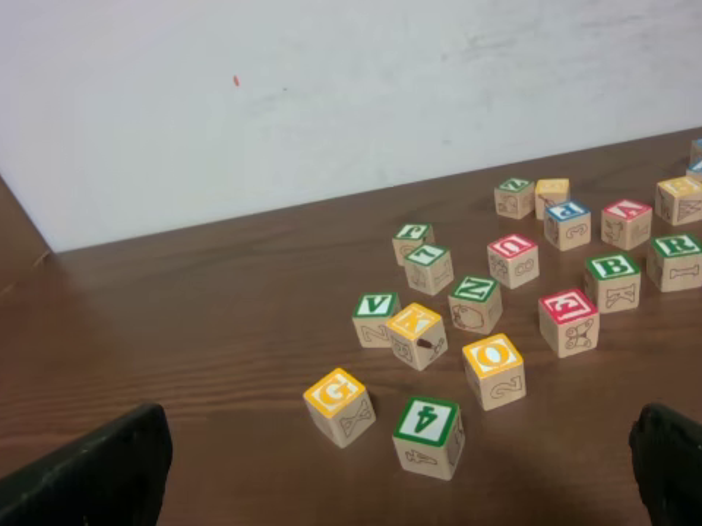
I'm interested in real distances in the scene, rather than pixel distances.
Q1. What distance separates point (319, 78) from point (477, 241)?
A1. 27 cm or so.

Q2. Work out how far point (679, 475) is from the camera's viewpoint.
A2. Roughly 7 cm.

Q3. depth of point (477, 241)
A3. Close to 45 cm.

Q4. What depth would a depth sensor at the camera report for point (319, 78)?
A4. The depth is 56 cm.

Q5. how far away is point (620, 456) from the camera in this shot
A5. 24 cm, roughly.

